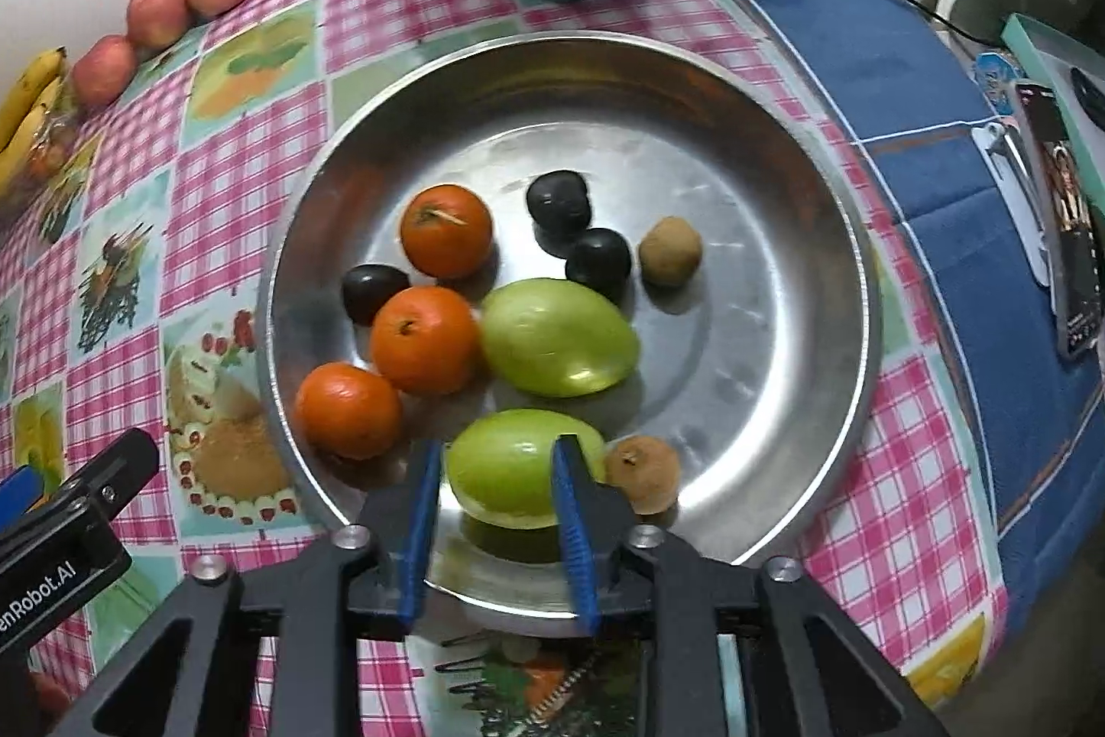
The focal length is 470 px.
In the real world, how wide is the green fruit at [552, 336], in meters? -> 0.049 m
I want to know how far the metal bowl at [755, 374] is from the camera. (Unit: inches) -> 6.0 in
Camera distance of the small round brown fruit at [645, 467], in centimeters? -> 13.4 cm
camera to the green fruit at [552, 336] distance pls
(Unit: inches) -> 5.5 in
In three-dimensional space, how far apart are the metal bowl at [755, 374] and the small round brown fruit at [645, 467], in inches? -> 2.3 in
